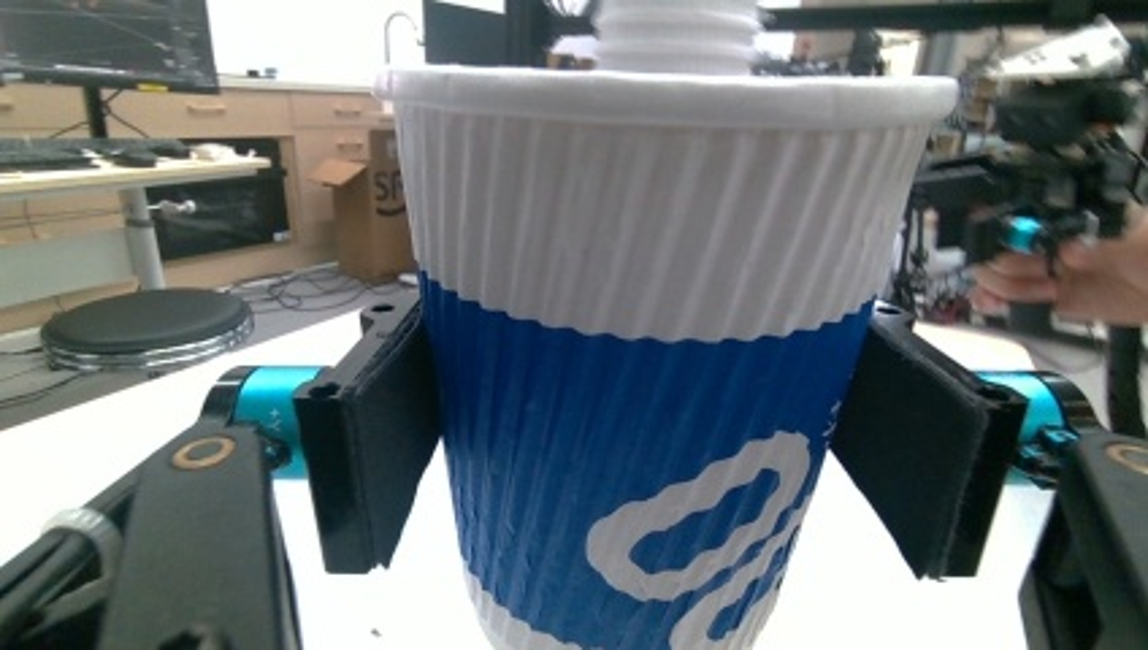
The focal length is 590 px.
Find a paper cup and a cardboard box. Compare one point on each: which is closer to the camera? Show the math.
Paper cup: at (656, 220), depth: about 5.1 cm
Cardboard box: at (372, 226), depth: about 254.2 cm
Comparison: 5.1 < 254.2
Answer: paper cup
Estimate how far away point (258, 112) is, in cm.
246.2
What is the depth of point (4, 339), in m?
1.84
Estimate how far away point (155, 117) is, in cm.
216.3
